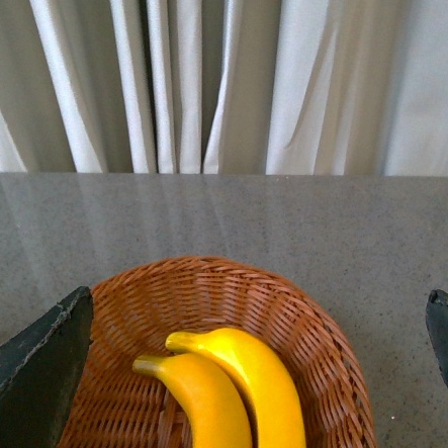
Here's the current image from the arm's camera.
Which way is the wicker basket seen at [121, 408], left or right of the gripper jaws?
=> left
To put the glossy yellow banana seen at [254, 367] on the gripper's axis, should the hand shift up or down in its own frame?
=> down
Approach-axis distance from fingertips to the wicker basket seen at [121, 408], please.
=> approximately 11.2 cm
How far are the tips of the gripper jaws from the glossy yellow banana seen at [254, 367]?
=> approximately 20.7 cm
